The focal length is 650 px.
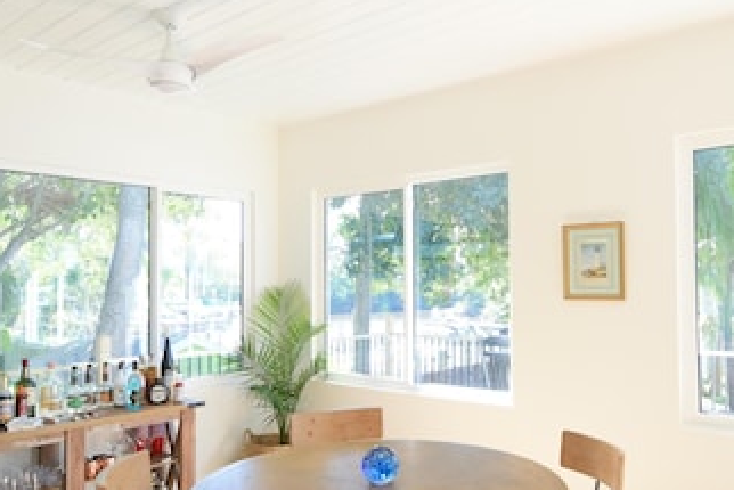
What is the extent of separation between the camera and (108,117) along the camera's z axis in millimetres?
4200

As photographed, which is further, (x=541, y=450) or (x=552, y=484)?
(x=541, y=450)

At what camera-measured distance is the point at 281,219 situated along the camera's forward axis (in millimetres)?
5086

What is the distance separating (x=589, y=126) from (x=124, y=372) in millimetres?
3108

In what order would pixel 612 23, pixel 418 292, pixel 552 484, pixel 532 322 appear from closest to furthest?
pixel 552 484, pixel 612 23, pixel 532 322, pixel 418 292

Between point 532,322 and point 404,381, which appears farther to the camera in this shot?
point 404,381

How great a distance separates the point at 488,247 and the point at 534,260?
390mm

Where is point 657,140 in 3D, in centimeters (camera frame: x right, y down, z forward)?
(144, -51, 310)

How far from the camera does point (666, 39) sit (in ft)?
10.1

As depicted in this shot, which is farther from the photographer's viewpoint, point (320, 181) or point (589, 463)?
point (320, 181)

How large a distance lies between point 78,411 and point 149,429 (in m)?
0.50

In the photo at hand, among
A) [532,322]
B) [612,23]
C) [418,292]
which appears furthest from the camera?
[418,292]

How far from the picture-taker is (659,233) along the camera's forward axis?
3.07 meters

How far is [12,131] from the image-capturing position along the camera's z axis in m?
3.83

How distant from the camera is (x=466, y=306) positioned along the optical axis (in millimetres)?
4028

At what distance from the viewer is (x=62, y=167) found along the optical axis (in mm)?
4004

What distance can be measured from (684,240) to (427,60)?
5.39 ft

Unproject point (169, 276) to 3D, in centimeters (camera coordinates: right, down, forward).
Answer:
(-130, 22, 450)

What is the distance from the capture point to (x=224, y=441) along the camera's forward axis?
4.64 metres

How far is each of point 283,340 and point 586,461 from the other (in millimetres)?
2720

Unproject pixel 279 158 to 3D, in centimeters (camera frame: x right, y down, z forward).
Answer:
(-65, -66, 511)

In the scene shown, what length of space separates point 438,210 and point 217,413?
2078 mm

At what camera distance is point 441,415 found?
398 cm
